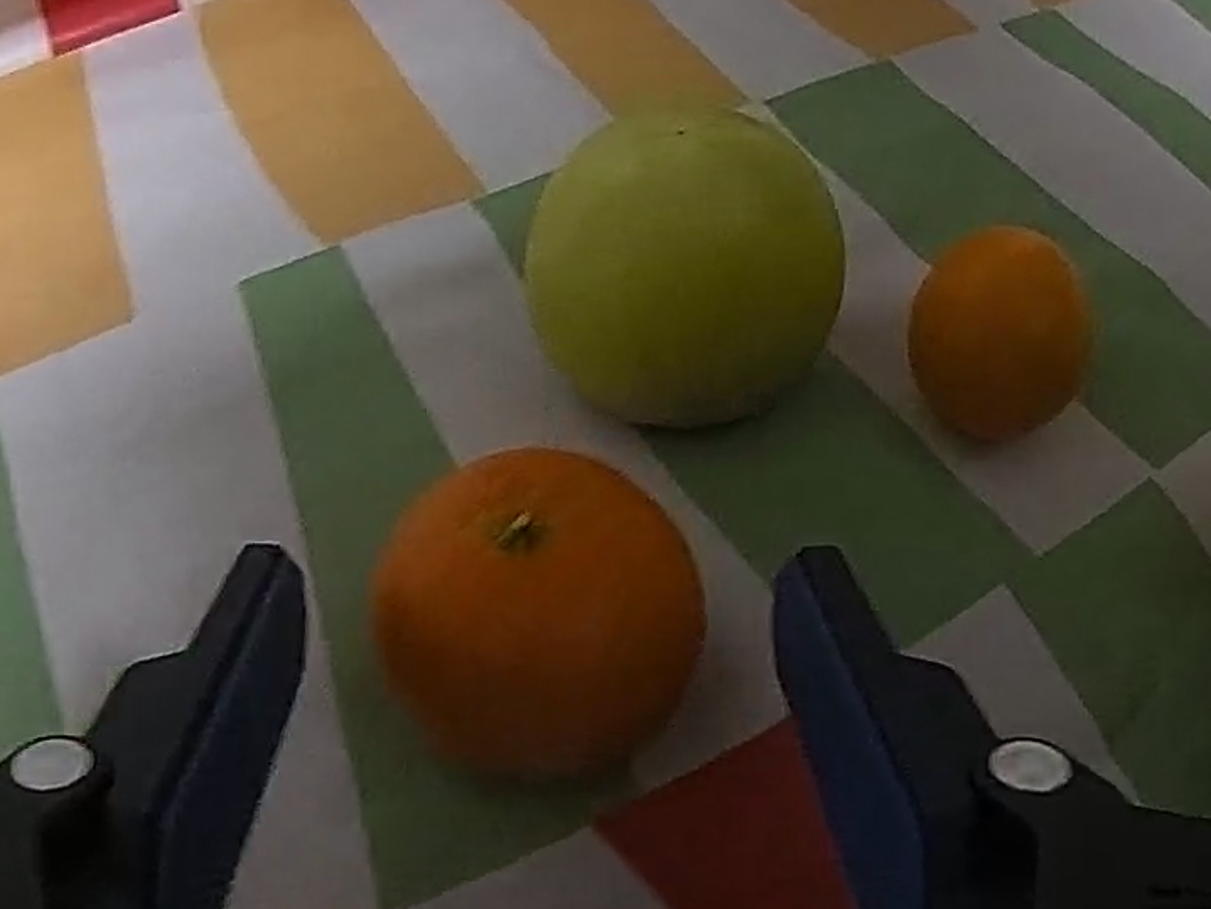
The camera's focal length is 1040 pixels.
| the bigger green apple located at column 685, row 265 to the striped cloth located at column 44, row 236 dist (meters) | 0.139 |
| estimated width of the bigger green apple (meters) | 0.049 |
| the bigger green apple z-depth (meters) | 0.143 |
